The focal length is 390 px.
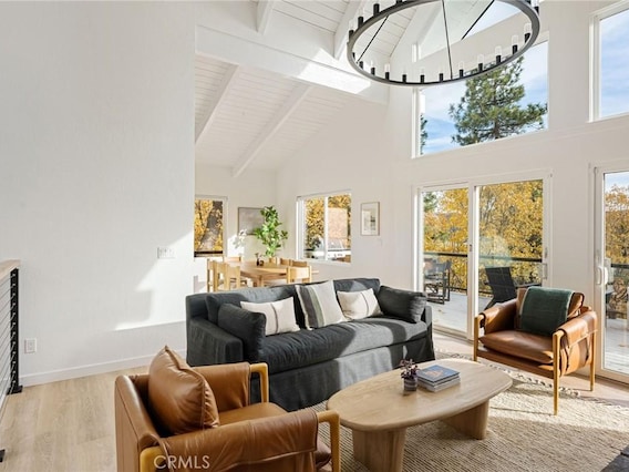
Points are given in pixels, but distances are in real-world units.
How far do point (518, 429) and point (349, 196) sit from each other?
15.3 feet

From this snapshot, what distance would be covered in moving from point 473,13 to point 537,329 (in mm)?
3610

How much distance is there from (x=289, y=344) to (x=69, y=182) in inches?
96.4

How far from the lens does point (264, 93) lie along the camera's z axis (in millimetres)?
5935

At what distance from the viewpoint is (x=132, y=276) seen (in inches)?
150

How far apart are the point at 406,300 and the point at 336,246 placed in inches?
137

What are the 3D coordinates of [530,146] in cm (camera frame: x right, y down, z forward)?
(227, -93, 404)

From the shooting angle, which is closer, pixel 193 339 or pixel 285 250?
pixel 193 339

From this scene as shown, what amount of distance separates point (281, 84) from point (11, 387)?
15.6 feet

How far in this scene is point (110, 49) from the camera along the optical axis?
12.0 feet

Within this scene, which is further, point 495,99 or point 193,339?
point 495,99

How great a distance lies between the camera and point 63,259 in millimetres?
3483

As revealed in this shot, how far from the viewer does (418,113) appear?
5.40 meters

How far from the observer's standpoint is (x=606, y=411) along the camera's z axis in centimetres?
288

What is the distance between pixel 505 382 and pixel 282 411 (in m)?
1.49

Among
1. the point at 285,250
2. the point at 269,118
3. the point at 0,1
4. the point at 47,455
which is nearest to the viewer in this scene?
the point at 47,455

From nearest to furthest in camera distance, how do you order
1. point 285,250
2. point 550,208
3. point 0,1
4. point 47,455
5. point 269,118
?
1. point 47,455
2. point 0,1
3. point 550,208
4. point 269,118
5. point 285,250

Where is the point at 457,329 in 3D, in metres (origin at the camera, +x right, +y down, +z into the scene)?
(1.84, 1.20, 4.94)

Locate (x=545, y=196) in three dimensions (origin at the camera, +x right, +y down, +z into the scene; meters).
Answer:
(2.37, -0.40, 3.95)

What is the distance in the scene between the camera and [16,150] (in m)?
3.28

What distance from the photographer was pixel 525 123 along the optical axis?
4165 mm

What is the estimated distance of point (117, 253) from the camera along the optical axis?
373cm

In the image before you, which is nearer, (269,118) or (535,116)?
(535,116)
